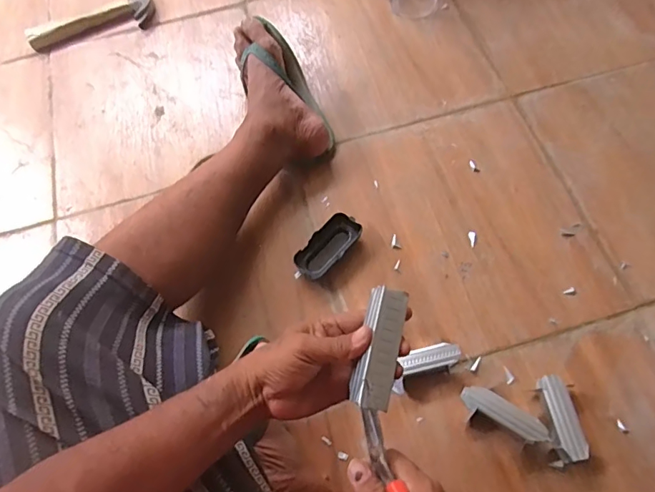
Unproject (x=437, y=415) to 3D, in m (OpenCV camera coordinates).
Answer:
(0.141, 0.219, 0.604)

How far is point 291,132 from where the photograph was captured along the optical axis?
2.348 feet

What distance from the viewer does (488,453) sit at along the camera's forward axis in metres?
0.579

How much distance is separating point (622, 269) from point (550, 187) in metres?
0.159

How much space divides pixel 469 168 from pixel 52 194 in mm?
688

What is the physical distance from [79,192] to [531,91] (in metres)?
0.790

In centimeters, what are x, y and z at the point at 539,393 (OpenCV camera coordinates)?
(27.1, 18.9, 60.0)

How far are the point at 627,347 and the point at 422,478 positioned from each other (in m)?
0.417

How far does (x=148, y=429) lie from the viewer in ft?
1.306

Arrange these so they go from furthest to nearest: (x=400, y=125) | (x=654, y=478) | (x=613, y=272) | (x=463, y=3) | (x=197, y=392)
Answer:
(x=463, y=3), (x=400, y=125), (x=613, y=272), (x=654, y=478), (x=197, y=392)

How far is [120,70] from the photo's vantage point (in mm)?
889

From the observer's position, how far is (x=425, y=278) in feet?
2.240

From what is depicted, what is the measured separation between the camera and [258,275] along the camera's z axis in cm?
70.0

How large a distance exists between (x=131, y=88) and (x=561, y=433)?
0.881 meters

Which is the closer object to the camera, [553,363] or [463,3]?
[553,363]

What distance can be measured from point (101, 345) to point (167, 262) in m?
0.129

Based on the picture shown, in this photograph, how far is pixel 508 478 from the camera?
1.857 feet

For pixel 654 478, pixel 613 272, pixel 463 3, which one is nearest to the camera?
pixel 654 478

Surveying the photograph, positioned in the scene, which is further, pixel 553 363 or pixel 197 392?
pixel 553 363

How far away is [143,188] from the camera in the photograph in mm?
774

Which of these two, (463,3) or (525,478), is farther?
(463,3)

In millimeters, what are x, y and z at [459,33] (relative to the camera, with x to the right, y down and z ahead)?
(249, -401, 885)

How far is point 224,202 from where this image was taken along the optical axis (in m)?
0.638
